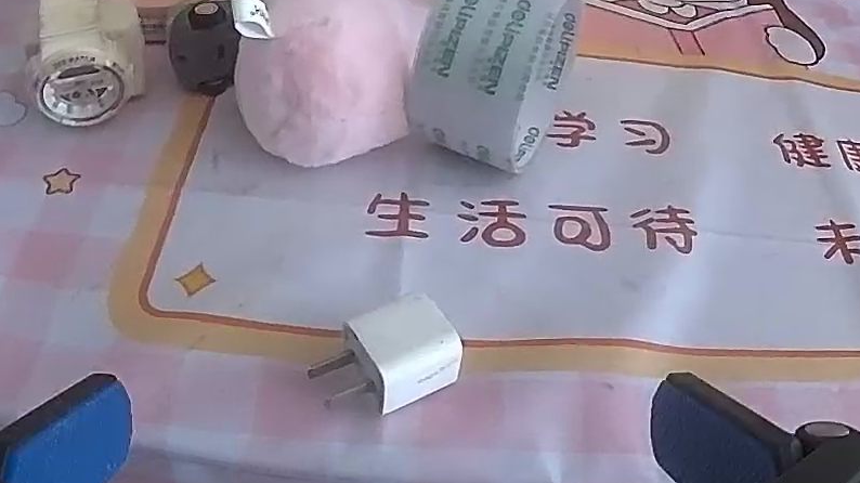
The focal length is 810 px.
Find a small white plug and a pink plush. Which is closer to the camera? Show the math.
Small white plug: at (400, 368), depth ≈ 23.7 cm
Pink plush: at (324, 76), depth ≈ 28.9 cm
Comparison: 23.7 < 28.9
Answer: small white plug
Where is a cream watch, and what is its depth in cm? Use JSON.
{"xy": [86, 60], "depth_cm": 31.1}
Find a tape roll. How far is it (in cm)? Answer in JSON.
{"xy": [492, 76], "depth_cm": 28.9}
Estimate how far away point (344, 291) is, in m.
0.287
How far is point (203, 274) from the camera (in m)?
0.288
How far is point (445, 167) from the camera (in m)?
0.339
